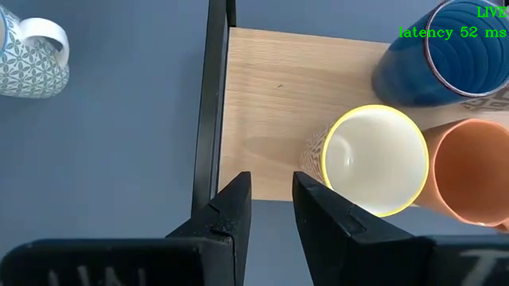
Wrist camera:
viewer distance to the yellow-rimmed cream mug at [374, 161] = 24.8 centimetres
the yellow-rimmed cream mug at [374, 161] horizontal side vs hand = right
